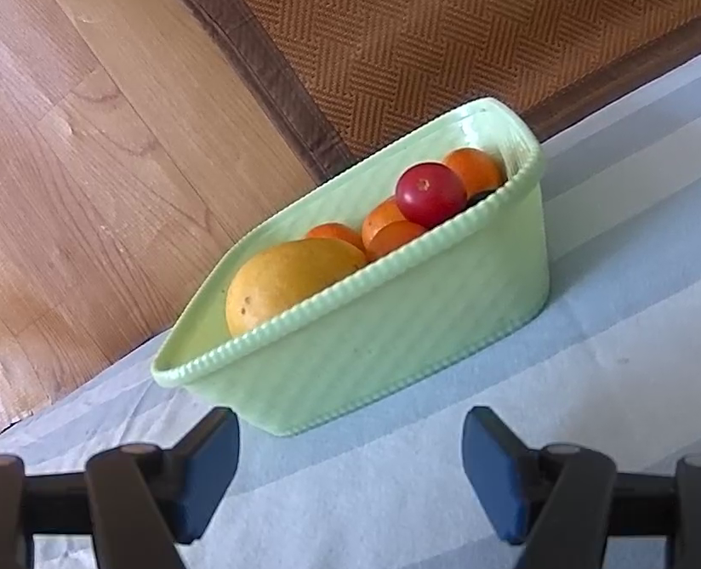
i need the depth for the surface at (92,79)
approx. 48.2 centimetres
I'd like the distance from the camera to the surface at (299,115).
approx. 47.9 centimetres
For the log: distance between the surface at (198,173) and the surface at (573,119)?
approx. 30.1 centimetres
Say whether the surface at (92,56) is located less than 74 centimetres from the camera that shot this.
yep
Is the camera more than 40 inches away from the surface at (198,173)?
nope
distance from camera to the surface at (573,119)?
approx. 39.9 centimetres
